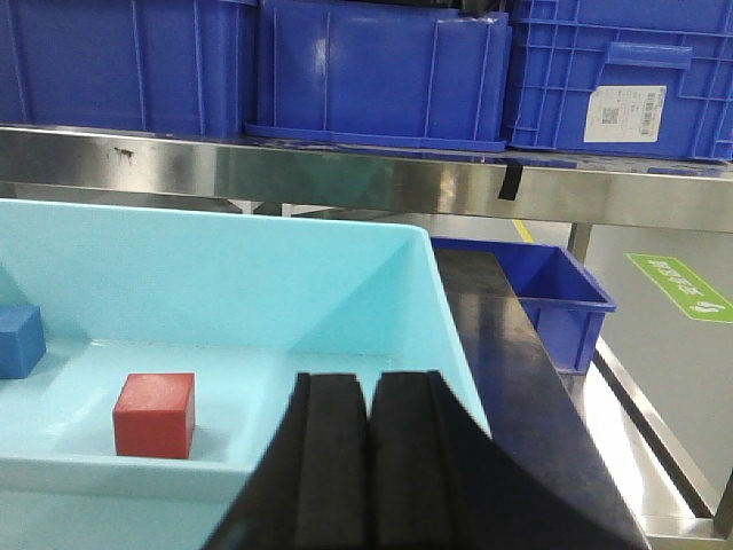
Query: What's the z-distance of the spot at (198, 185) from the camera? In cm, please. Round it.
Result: ~60 centimeters
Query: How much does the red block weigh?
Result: I can't tell the red block's weight from a photo.
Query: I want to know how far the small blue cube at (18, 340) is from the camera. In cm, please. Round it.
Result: ~35 centimeters
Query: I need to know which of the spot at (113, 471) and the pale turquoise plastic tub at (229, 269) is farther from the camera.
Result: the pale turquoise plastic tub at (229, 269)
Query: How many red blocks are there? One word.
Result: One
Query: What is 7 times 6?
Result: Seven times six is 42.
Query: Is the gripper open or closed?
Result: Closed, or nearly so
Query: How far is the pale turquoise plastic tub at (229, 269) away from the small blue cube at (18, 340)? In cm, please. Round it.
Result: ~13 centimeters
